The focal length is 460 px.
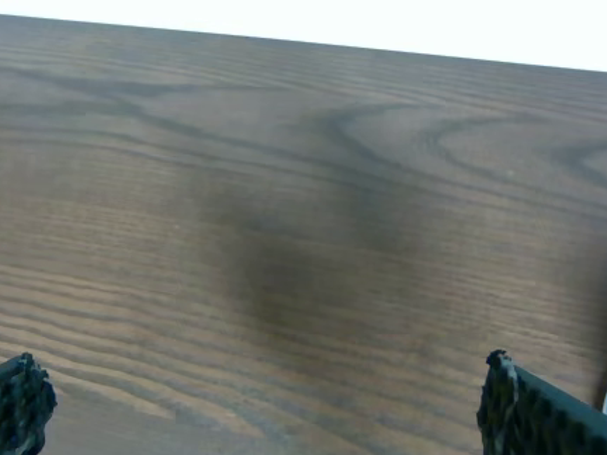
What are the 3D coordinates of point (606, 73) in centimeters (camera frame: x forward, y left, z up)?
(42.9, -27.2, 13.9)

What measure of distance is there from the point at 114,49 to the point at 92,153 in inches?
4.99

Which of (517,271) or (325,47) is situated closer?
(517,271)

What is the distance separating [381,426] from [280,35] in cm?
35.5

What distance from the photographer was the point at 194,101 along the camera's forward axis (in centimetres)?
40.7

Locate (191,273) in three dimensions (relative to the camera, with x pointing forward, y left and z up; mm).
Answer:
(332, 83, -34)

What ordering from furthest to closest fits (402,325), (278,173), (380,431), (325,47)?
(325,47) → (278,173) → (402,325) → (380,431)

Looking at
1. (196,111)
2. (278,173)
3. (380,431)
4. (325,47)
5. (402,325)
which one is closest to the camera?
(380,431)

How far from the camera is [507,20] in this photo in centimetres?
40.0

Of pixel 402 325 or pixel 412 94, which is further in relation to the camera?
pixel 412 94

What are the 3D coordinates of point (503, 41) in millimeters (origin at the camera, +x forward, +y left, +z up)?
(418, -177, 166)

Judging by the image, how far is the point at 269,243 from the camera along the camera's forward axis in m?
0.34

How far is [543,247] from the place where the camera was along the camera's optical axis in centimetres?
34.8

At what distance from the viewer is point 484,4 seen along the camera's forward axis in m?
0.39

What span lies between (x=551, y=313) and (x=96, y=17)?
0.49 meters

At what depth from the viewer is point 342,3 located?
406 mm

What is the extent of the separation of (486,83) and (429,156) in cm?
10.1

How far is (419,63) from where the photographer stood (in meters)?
0.43

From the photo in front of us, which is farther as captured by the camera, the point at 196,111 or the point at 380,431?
the point at 196,111

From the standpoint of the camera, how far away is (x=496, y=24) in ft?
1.32

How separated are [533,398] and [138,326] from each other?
0.920 feet

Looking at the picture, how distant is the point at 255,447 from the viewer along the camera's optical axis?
0.28 metres

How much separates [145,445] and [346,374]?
136mm
